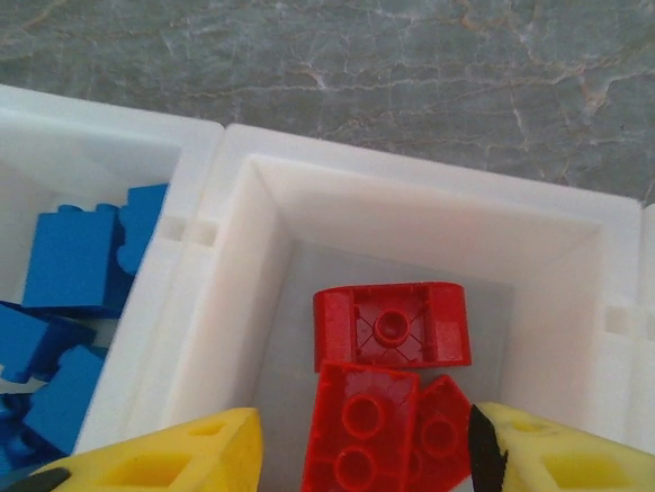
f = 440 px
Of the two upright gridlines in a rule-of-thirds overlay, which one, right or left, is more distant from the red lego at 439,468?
Left.

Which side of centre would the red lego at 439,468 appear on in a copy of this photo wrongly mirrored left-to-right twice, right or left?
Right.

